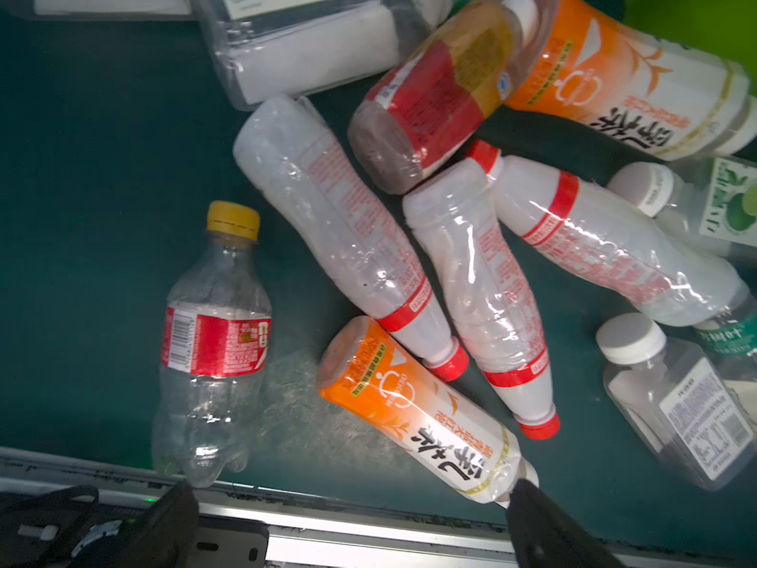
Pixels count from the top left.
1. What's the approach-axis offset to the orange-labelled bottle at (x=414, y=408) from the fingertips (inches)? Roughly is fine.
4 in.
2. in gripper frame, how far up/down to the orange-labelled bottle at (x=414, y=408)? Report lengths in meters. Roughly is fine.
Down 0.06 m.
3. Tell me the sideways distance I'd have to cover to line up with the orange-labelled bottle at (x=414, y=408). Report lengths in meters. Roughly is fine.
Right 0.04 m.
